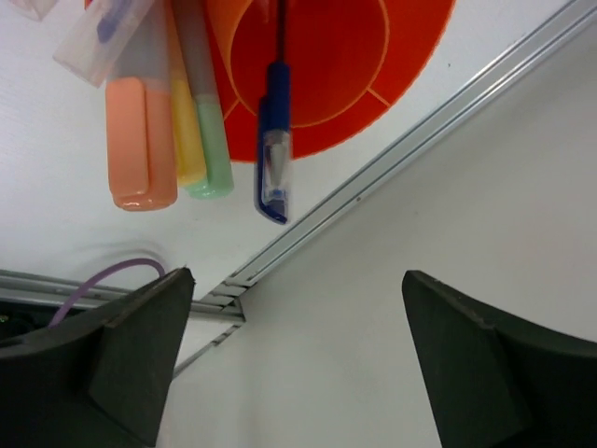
Input: At what distance from the camera does the blue pen near (274, 156) appear? Use cm.
Output: about 13.8 centimeters
Input: How far left/right must the TCP travel to sit in line with the blue pen near (274, 156)? Use cm.
Output: 0.8 centimeters left
Input: how far left-right is the orange marker near (142, 162) relative to the hand
Use cm.
Output: 5.3 centimeters left
Input: how much further does the gripper need to advance to be level with the orange marker near (142, 162)
Use cm.
Output: about 1.5 centimeters
